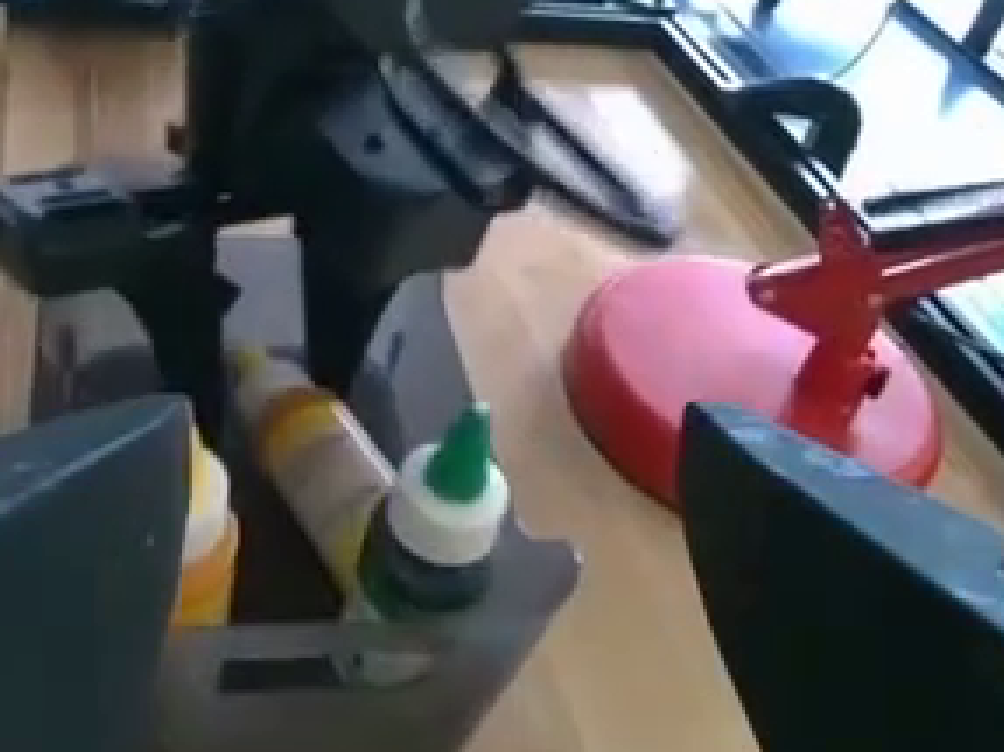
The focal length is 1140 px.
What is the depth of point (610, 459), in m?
0.430
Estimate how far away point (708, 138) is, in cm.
66.2
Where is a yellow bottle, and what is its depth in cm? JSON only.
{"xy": [316, 456], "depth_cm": 31.4}
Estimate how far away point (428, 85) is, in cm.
31.2
